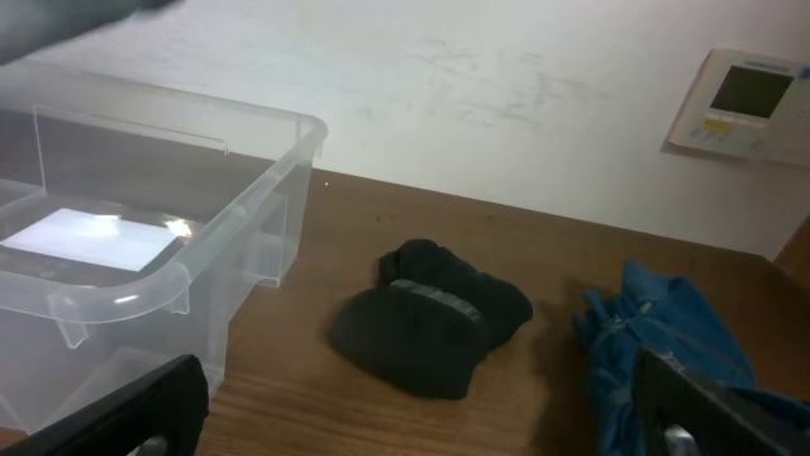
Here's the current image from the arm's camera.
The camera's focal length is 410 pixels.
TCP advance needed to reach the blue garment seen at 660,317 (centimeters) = 21
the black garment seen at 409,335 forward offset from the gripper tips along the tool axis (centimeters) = 17
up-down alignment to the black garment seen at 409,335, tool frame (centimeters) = down 12
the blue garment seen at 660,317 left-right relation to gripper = right
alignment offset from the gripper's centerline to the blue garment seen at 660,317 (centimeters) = right 22 / down 14
